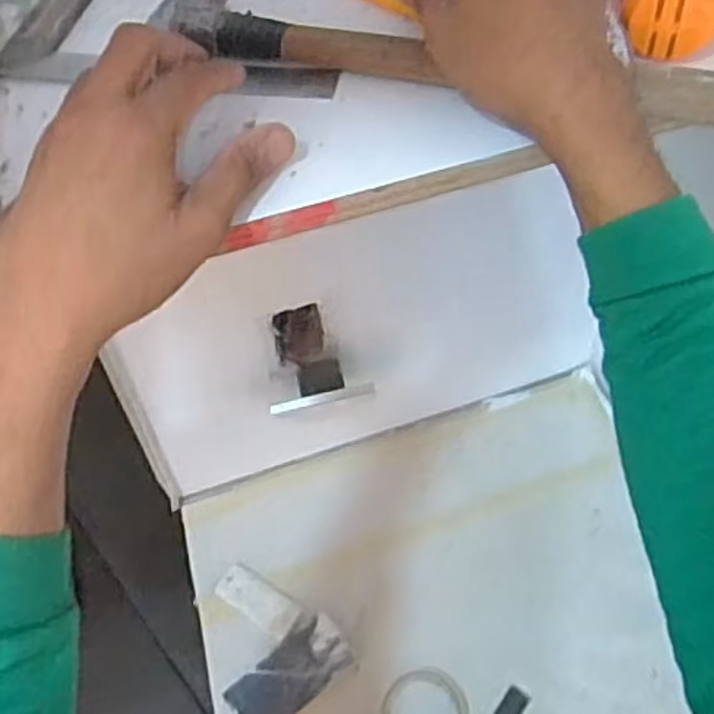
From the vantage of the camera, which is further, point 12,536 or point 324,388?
point 324,388

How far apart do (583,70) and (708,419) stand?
6.07 inches

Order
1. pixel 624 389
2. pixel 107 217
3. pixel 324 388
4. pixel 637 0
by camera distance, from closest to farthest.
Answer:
pixel 107 217, pixel 624 389, pixel 637 0, pixel 324 388

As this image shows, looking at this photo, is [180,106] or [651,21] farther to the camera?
[651,21]

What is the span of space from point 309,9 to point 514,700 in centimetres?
78.2

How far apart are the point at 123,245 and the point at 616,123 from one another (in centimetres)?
21.6

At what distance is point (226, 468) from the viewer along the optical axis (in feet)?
3.512

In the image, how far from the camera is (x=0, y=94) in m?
0.458

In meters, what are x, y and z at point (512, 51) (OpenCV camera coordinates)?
(0.071, -0.140, 0.359)

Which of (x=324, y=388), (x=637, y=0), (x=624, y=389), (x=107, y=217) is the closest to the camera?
(x=107, y=217)

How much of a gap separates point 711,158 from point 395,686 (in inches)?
25.27

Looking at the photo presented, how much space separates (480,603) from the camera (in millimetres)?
1017

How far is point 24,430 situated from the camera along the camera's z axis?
1.080 ft

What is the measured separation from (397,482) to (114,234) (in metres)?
0.783

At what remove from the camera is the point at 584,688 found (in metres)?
0.952

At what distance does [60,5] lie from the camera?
0.499 meters

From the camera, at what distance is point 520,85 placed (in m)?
0.359

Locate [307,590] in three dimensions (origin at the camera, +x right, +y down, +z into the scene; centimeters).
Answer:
(-5.6, 26.1, 102.3)

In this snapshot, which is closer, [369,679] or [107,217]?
[107,217]

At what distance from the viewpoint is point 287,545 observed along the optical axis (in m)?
1.040

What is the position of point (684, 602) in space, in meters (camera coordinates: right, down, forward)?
(0.136, 0.098, 0.363)

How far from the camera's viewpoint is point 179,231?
35.2 cm

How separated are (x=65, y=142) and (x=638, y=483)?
0.289 meters
